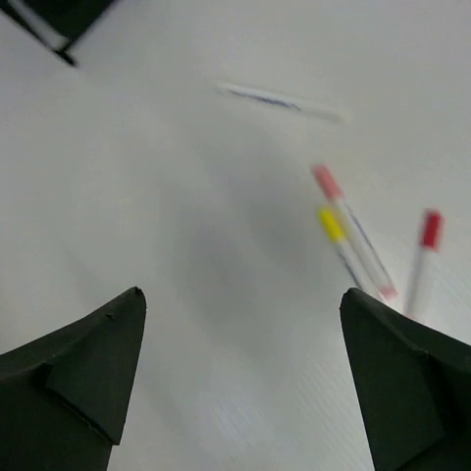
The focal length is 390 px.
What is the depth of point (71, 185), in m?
0.385
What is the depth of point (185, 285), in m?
0.353
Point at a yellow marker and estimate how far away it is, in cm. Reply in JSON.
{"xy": [329, 221], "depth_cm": 32.7}
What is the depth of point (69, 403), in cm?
8.5
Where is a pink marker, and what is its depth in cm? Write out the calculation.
Position in the image: (334, 193)
Opposite edges: (317, 165), (391, 299)
Span in the image = √((391 - 317)² + (299 - 165)²) = 153 px
Physical span ≈ 12.9 cm
Distance = focal length × physical span / span in the image = 390 × 12.9 / 153 = 32.9 cm
